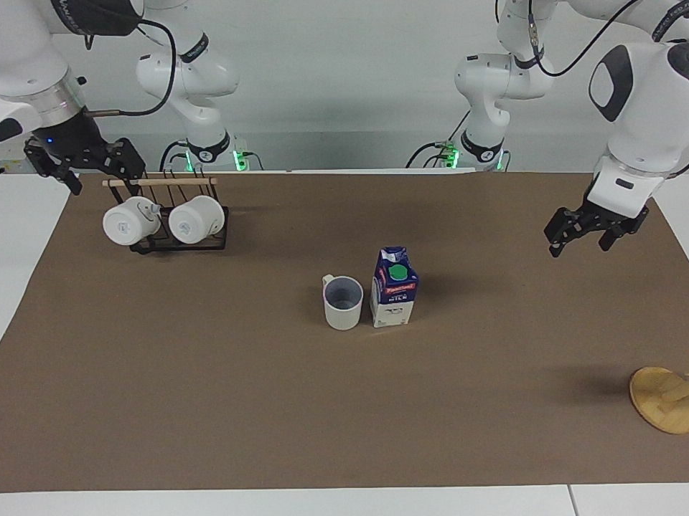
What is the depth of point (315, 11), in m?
1.483
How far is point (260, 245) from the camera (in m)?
1.097
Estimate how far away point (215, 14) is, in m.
1.480
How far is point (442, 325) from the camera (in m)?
0.974
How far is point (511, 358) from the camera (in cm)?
93.0
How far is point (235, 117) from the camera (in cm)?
181.4
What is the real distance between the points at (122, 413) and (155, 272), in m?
0.329
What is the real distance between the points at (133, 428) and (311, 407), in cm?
33.8
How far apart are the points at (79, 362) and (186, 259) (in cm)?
31.1
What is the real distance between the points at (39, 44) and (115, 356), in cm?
63.8
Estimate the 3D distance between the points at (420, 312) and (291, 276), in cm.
31.3
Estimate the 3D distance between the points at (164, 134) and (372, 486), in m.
1.638
